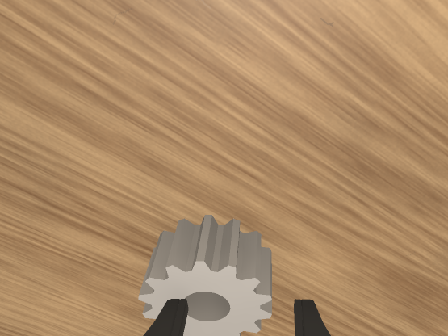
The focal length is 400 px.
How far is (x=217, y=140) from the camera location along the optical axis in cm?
10.5

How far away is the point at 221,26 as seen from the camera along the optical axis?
0.288ft

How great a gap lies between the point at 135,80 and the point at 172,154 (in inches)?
0.86

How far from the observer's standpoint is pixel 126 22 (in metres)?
0.090

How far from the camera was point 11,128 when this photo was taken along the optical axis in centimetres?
10.9

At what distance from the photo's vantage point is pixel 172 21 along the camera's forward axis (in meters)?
0.088

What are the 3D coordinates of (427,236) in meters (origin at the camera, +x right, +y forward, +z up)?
(0.063, 0.118, -0.021)

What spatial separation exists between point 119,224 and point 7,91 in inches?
1.88

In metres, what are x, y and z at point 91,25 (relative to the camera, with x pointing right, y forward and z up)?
(-0.029, 0.091, 0.031)

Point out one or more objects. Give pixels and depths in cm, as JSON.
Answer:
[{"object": "gear", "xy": [214, 272], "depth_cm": 10.8}]

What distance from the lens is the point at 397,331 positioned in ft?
0.483

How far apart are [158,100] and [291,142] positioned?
0.035 meters

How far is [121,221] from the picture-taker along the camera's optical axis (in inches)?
4.92

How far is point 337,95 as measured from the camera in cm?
9.4

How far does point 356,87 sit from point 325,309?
0.284ft
